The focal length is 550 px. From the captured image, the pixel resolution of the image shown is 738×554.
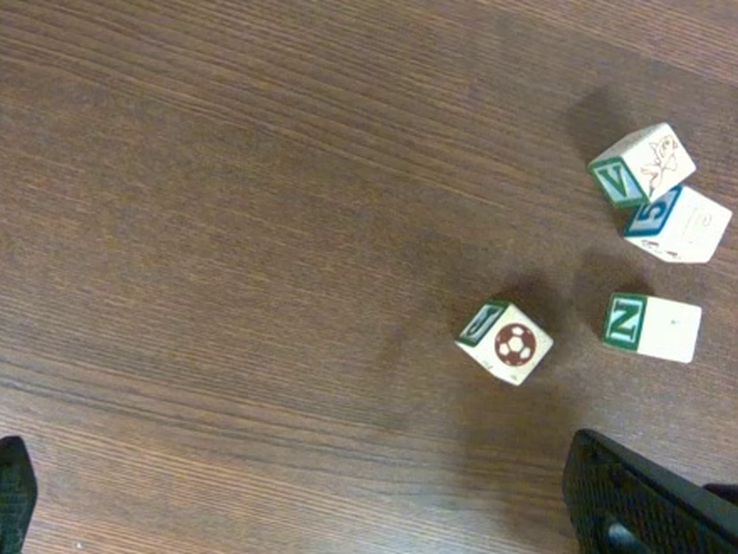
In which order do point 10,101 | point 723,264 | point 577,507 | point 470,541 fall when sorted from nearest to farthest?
point 577,507, point 10,101, point 470,541, point 723,264

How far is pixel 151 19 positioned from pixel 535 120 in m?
0.21

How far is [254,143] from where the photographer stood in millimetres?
283

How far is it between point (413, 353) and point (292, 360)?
2.60 inches

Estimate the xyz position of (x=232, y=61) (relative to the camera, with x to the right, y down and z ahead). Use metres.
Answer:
(-0.072, -0.114, 0.280)

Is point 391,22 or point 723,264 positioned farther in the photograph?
point 723,264

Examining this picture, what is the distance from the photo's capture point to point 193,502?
28.0 centimetres

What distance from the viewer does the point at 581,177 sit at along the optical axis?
32.0 cm

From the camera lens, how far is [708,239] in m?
0.30

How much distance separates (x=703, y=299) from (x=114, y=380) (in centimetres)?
33.3

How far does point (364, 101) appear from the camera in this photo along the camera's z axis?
0.968ft

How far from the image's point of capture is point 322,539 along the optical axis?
0.29 metres

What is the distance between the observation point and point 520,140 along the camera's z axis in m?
0.31

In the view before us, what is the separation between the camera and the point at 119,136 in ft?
0.88

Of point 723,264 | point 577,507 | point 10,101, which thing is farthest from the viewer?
point 723,264

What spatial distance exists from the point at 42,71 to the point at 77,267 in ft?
0.34

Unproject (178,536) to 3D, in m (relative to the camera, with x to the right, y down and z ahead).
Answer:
(-0.101, 0.138, 0.279)

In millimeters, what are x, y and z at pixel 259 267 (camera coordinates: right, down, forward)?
(-59, -5, 285)

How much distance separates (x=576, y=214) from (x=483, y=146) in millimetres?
65

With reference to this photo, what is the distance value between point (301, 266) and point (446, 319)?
0.09 metres

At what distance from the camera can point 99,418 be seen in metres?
0.27

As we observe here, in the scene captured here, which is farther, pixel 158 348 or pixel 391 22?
pixel 391 22
